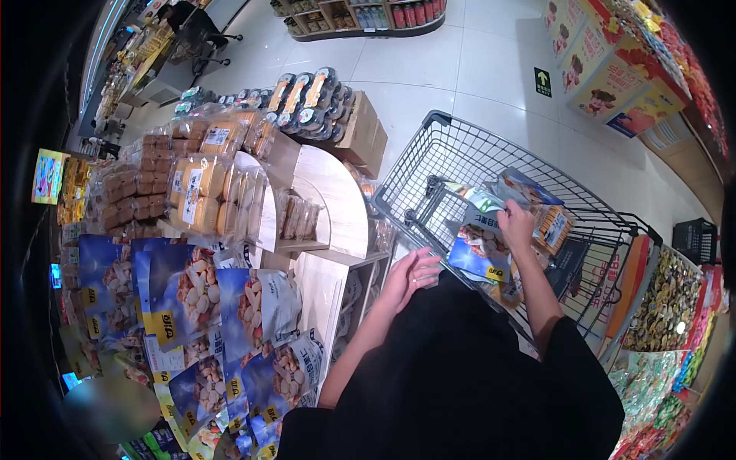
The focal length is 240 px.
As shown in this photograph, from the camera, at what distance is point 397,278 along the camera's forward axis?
427 mm

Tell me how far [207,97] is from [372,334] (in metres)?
1.35

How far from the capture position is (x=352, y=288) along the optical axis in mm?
883

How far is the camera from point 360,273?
3.224 ft

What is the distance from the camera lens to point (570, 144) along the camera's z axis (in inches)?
41.41

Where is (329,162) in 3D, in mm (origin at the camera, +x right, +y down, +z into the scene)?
(-190, -280, 872)

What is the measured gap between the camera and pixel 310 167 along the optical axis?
89.8cm

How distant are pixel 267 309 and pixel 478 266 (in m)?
0.62

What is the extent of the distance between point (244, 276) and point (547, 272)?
894 millimetres

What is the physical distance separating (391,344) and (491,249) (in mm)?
462

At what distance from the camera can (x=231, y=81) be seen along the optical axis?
1.47m

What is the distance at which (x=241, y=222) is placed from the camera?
0.49 m

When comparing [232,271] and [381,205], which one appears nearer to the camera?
[232,271]

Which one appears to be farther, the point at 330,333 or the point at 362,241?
the point at 362,241

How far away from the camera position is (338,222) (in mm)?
869

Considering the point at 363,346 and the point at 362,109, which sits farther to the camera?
the point at 362,109

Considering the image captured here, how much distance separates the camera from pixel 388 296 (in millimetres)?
425

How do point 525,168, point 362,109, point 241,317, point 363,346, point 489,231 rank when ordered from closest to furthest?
point 363,346 < point 241,317 < point 525,168 < point 489,231 < point 362,109

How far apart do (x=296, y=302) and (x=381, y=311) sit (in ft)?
1.12

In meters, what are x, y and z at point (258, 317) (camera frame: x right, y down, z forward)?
(-0.294, 0.203, 0.495)

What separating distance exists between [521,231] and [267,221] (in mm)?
586

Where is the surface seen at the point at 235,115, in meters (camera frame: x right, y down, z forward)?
(-0.472, -0.393, 0.601)

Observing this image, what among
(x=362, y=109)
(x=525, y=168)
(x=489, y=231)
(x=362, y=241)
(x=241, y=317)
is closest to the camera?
(x=241, y=317)
